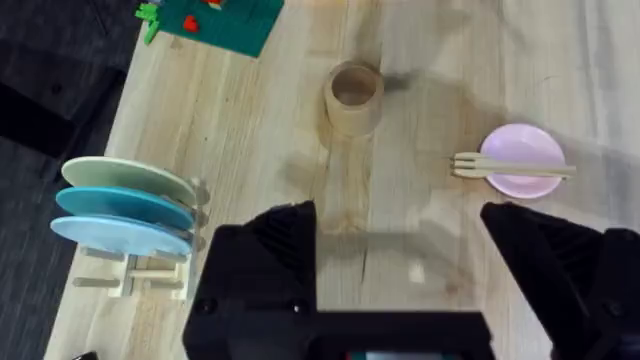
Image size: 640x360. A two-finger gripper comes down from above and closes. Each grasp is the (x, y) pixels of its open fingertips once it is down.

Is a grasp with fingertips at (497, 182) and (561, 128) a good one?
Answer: No

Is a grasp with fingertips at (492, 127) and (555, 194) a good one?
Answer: Yes

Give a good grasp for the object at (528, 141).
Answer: [[498, 199], [523, 122]]

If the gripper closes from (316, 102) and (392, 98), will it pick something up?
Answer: Yes

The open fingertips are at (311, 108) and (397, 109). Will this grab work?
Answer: Yes

